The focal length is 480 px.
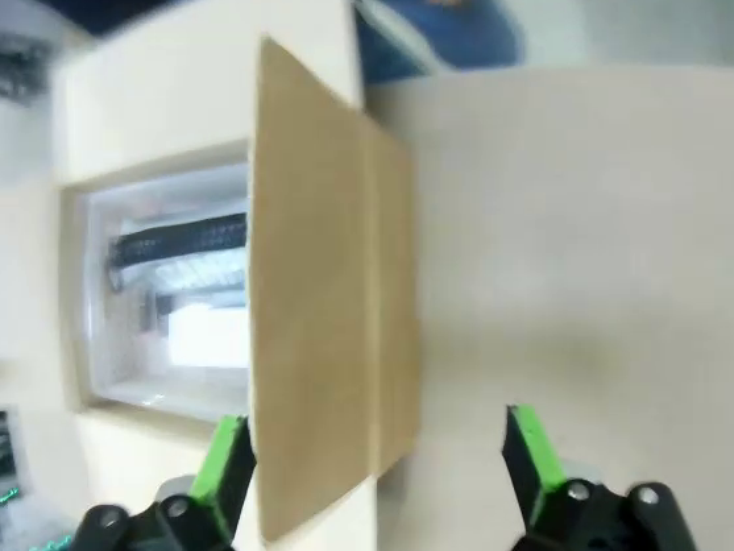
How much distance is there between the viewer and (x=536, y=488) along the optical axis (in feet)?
0.358

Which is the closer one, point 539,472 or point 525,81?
point 539,472

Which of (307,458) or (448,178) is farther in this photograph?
(448,178)

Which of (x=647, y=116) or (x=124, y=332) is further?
(x=124, y=332)

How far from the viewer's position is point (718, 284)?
297 millimetres

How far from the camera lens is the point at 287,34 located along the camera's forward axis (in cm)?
30.8

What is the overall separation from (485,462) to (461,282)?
0.497 feet

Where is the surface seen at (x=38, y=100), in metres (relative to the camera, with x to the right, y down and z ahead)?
(-1.827, -0.993, 2.093)

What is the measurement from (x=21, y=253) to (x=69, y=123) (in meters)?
0.370

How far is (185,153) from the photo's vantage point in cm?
37.6

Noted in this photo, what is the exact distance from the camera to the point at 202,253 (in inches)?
17.34

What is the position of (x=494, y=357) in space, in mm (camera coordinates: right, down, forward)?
(102, 65, 368)

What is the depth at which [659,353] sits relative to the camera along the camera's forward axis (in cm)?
31.6

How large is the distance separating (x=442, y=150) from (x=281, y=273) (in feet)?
0.740

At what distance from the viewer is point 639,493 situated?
0.092 metres

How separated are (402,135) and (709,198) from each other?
262 millimetres

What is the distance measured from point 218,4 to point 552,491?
15.13 inches

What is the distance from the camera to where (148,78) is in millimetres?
366

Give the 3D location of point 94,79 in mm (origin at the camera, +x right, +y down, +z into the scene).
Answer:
(-273, -199, 396)

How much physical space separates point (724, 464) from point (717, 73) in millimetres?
320

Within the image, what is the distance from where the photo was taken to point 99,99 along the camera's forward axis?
0.398 meters

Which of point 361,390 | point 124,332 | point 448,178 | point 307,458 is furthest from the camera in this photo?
point 124,332

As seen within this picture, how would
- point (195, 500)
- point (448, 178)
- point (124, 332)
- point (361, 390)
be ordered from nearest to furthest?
point (195, 500)
point (361, 390)
point (448, 178)
point (124, 332)
